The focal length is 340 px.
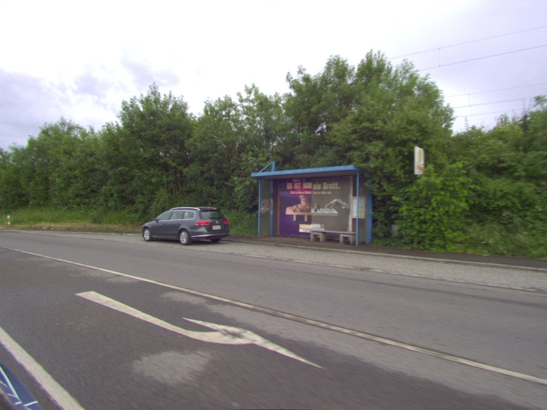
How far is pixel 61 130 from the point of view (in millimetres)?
33713

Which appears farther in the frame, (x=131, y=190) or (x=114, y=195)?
(x=114, y=195)

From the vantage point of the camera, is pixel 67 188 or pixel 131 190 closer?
pixel 131 190

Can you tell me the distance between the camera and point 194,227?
1322 cm

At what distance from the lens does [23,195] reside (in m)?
33.5

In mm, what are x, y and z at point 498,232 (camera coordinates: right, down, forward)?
(7026, 846, 10619)

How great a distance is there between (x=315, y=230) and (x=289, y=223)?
168 cm

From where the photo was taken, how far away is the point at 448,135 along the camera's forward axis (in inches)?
489

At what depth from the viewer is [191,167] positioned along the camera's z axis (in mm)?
24799

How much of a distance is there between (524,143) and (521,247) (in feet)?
11.8

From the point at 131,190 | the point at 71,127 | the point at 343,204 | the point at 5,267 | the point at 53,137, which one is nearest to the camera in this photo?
the point at 5,267

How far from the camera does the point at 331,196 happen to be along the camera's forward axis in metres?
14.2

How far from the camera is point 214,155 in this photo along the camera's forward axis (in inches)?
738

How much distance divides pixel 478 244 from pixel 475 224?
963 millimetres

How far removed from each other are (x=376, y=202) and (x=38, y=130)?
3369 centimetres

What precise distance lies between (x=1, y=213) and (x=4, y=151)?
6.19m

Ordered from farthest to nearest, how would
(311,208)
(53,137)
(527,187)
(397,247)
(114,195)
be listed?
1. (53,137)
2. (114,195)
3. (311,208)
4. (397,247)
5. (527,187)

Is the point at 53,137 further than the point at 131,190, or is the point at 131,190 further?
the point at 53,137

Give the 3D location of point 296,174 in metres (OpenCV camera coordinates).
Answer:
(0.94, -1.18, 13.77)

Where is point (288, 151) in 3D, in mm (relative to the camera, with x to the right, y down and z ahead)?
(800, -2666, 17624)

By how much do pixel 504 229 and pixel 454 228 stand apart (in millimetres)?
1419

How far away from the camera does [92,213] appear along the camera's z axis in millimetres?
26483

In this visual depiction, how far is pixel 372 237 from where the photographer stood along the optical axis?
42.9 feet
